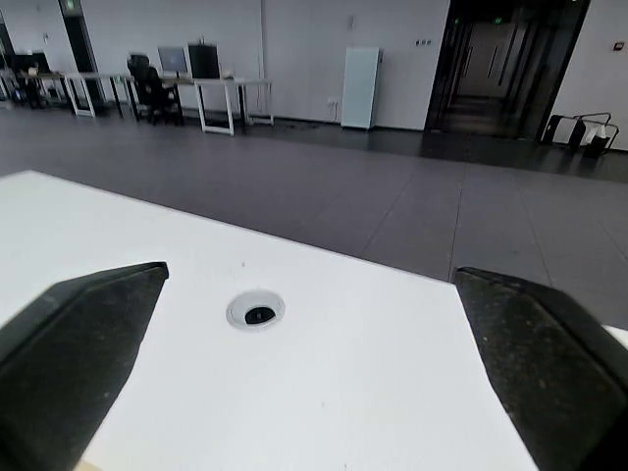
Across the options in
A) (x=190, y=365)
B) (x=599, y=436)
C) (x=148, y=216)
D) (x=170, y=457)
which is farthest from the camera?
(x=148, y=216)

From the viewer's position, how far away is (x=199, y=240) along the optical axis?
0.385 m

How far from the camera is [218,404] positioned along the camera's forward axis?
0.205 m

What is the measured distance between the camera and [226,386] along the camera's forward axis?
8.55 inches

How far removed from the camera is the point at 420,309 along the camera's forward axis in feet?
0.948

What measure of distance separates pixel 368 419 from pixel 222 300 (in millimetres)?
168

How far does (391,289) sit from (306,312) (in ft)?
0.312

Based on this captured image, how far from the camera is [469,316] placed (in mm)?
89

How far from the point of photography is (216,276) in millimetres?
324

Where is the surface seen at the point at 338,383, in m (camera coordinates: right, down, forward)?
(0.019, 0.098, 0.222)

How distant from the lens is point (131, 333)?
0.080 m

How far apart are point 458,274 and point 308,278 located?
0.237 meters

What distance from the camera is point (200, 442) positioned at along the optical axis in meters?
0.185

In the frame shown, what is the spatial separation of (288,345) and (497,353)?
19.4cm

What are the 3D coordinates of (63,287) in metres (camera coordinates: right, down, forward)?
(-0.055, 0.008, 0.065)

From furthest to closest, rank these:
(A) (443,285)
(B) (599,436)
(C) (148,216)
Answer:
(C) (148,216), (A) (443,285), (B) (599,436)

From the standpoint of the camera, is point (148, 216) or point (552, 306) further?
point (148, 216)

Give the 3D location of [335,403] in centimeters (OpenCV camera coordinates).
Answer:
(1.5, 10.7, 20.9)

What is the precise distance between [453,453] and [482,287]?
160mm

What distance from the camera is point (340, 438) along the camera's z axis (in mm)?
191

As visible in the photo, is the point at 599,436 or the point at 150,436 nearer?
the point at 599,436

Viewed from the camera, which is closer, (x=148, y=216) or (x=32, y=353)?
(x=32, y=353)

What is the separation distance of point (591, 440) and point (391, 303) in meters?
0.250
